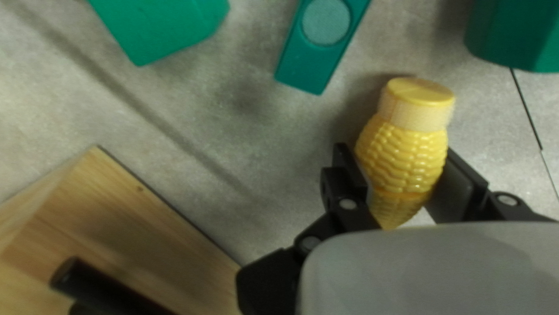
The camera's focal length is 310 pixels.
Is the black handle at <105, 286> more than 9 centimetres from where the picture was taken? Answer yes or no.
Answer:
Yes
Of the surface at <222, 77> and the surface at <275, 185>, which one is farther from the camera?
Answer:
The surface at <275, 185>
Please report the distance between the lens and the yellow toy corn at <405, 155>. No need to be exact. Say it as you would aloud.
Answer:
Twelve centimetres
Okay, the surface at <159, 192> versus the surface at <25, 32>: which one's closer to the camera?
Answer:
The surface at <25, 32>
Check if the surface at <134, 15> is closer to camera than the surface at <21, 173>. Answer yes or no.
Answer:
Yes
